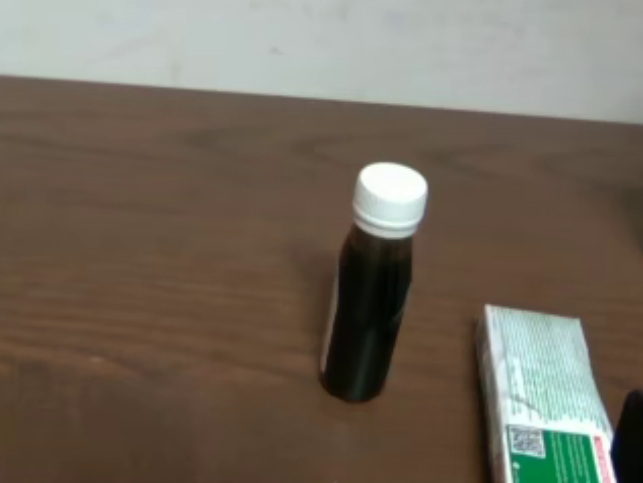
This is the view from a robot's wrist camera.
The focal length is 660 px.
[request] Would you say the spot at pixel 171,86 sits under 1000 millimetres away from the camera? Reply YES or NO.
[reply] YES.
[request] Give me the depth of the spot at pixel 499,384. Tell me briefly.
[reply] The spot at pixel 499,384 lies at roughly 302 millimetres from the camera.
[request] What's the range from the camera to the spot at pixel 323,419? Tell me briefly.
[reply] The camera sees the spot at pixel 323,419 at a depth of 311 millimetres.
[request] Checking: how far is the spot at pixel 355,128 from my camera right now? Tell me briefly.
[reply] The depth of the spot at pixel 355,128 is 568 millimetres.
